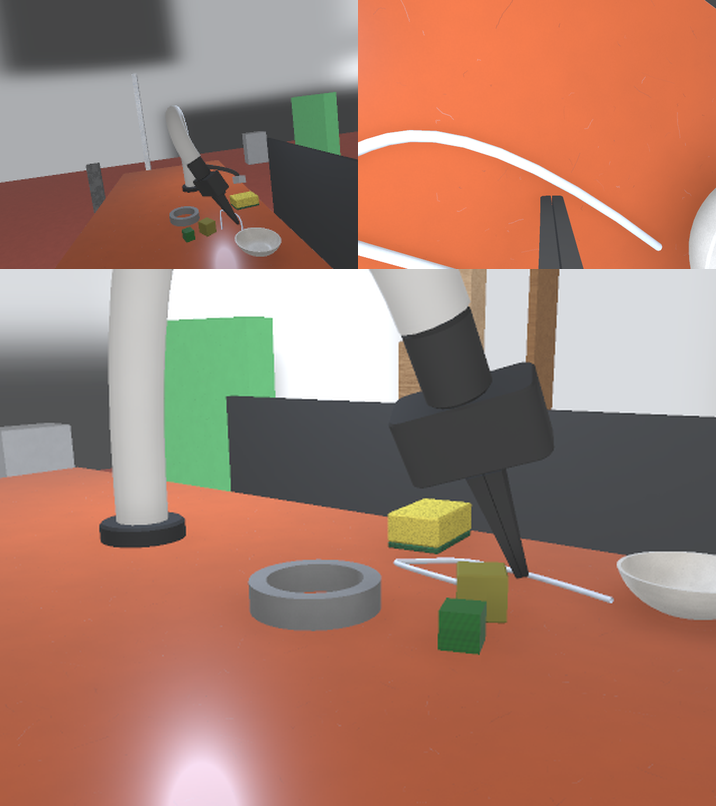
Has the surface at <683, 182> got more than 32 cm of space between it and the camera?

no

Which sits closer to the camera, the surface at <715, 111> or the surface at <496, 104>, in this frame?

surface at <496, 104>

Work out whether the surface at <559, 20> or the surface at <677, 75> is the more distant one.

surface at <677, 75>

